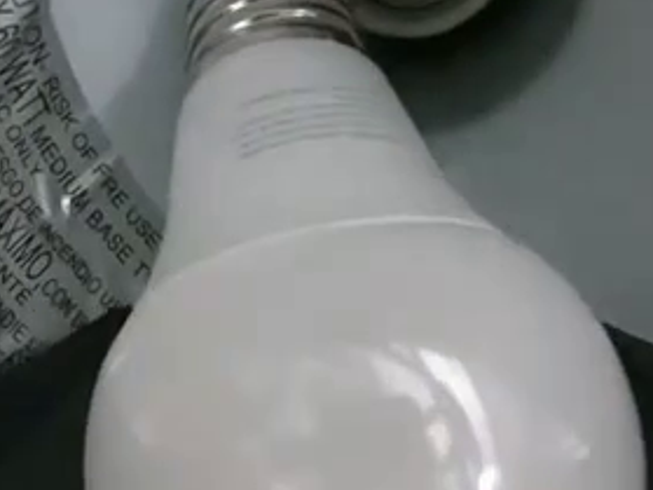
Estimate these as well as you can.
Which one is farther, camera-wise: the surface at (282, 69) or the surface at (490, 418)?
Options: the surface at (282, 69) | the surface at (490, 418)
the surface at (282, 69)
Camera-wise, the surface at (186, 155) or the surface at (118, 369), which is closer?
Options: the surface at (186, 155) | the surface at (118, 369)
the surface at (118, 369)
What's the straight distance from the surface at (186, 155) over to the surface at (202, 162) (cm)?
0.8cm
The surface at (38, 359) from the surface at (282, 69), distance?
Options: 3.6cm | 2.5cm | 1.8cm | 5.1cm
5.1cm
